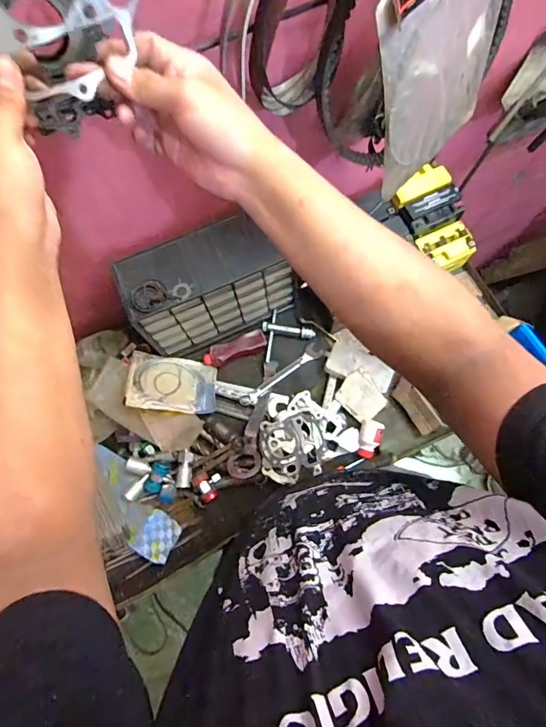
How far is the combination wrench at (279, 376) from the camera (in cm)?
84.6
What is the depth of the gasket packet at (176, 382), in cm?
81.0
